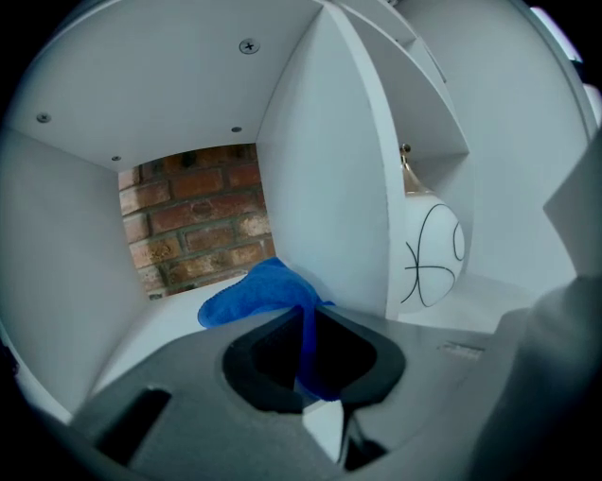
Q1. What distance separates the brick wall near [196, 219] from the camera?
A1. 10.5 inches.

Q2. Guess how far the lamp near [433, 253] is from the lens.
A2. 3.2 inches.

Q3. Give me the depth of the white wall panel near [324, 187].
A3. 3.4 inches.

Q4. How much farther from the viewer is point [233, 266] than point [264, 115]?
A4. 6.7 inches.

